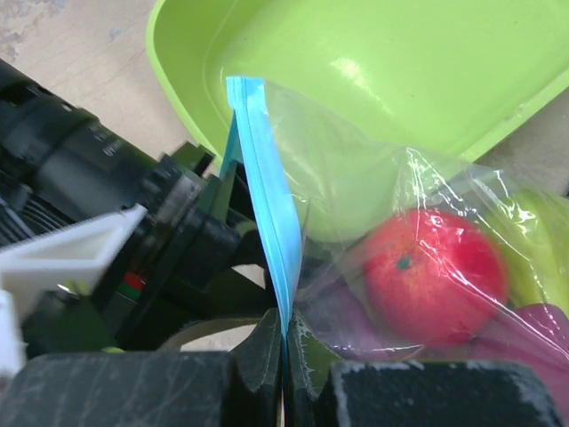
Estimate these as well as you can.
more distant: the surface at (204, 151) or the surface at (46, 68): The surface at (46, 68).
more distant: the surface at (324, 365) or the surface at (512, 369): The surface at (324, 365).
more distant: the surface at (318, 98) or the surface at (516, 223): The surface at (318, 98).
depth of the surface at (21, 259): 9 centimetres.
